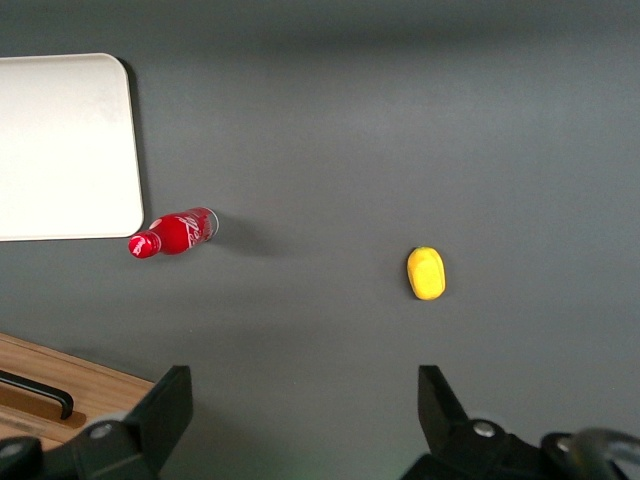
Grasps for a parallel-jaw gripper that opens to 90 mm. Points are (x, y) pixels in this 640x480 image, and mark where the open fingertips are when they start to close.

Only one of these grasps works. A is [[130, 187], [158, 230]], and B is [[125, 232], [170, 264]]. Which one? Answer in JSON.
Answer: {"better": "B", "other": "finger_hits_object"}

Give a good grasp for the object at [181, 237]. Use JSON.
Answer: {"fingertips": [[150, 219], [167, 259]]}

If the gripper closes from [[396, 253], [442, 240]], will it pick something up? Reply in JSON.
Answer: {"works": false, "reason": "slips"}

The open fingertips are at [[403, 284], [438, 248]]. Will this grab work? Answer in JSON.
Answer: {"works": true}

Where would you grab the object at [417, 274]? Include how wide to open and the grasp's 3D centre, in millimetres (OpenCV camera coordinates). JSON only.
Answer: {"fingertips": [[400, 275], [446, 266]], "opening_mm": 70, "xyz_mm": [148, 46, 579]}

